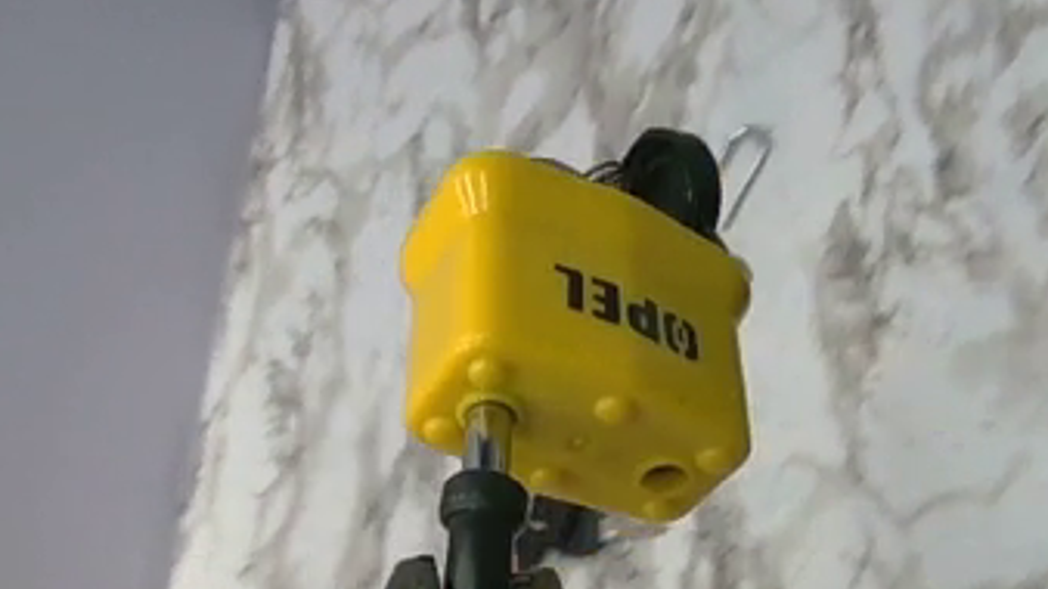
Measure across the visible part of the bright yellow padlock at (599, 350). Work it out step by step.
Physical span ≈ 5.1 cm
Edge pixels: (400, 263), (746, 415)
Span in the image = √((746 − 400)² + (415 − 263)²) = 378 px
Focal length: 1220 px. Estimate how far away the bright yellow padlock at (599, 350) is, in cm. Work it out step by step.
Distance from the camera = focal length × physical span ÷ span in the image = 1220 × 5.1 ÷ 378 = 16.5 cm
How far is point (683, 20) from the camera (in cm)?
66.5
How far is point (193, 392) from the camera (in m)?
0.878
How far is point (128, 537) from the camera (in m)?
0.828
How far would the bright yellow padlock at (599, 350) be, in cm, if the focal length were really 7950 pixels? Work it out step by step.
Distance from the camera = focal length × physical span ÷ span in the image = 7950 × 5.1 ÷ 378 = 107.3 cm
